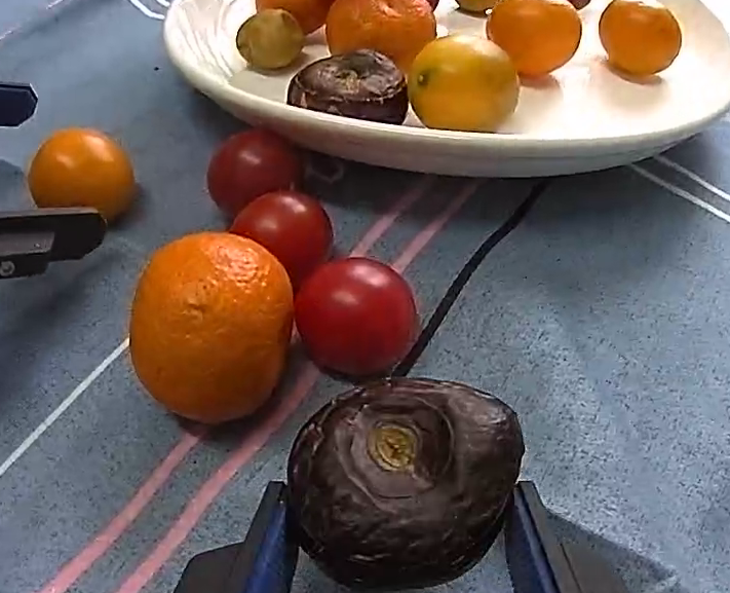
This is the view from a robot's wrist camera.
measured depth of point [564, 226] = 20.0cm
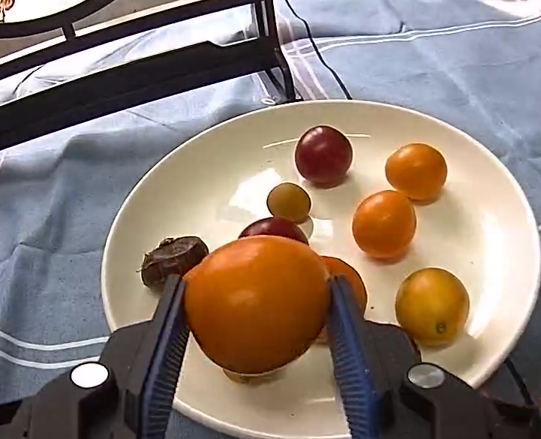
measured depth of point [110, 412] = 7.4cm
